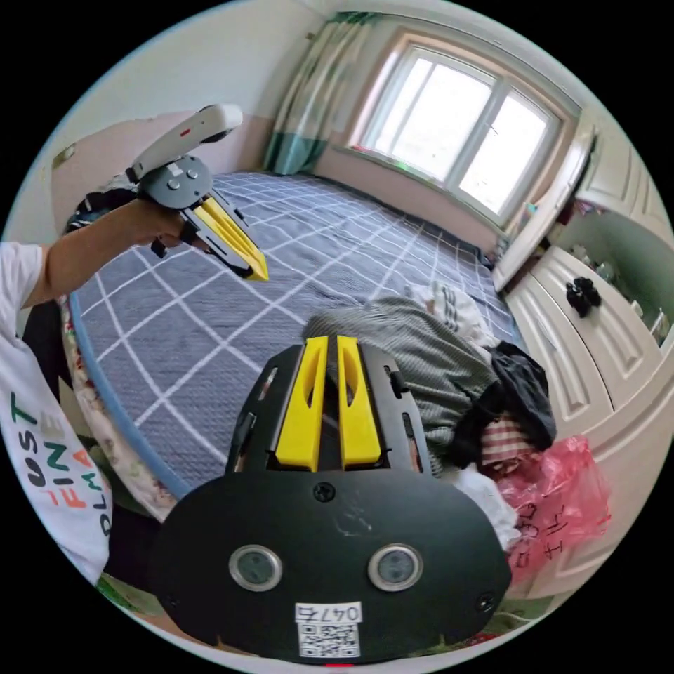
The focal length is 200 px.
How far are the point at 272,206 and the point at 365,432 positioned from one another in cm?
96.8

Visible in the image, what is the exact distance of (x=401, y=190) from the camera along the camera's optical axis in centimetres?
119.2

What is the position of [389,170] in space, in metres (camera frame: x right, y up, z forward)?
(0.384, 1.291, 1.124)

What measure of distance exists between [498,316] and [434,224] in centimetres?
92.3

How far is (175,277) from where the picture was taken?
36.3cm

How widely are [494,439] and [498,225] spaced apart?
170.7cm

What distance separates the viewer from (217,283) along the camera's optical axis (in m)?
0.400

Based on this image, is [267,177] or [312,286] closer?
[312,286]

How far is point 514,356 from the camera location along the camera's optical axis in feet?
1.194

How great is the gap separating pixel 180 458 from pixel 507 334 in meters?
1.115

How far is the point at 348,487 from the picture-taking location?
1.82 inches

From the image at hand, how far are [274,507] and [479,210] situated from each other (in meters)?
1.905

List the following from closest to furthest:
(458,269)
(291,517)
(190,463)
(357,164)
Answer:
1. (291,517)
2. (190,463)
3. (458,269)
4. (357,164)

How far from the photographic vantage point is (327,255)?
0.608m

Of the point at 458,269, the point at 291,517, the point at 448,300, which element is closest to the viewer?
the point at 291,517

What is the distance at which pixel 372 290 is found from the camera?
1.815ft

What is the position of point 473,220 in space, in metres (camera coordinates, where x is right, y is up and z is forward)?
(1.002, 0.904, 1.094)

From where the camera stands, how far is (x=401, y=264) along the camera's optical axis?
0.736 metres

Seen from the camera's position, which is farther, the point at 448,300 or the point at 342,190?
the point at 342,190

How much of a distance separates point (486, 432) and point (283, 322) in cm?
47.2

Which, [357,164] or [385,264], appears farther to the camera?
[357,164]

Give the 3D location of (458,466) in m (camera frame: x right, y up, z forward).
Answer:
(0.166, -0.170, 0.210)

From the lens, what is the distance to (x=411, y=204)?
1229mm
